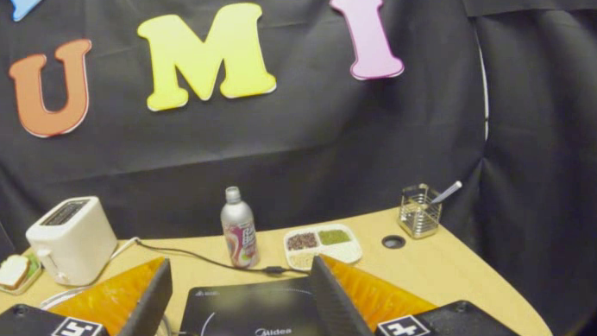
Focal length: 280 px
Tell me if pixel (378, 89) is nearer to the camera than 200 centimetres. Yes.
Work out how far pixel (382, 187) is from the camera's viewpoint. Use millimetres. Roughly 905 millimetres.
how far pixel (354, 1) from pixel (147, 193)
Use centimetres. 95.9 centimetres
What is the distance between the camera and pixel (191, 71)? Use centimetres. I'd say 70.0 centimetres.
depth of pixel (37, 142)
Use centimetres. It's 57.4 centimetres away.
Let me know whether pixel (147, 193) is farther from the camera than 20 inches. Yes.
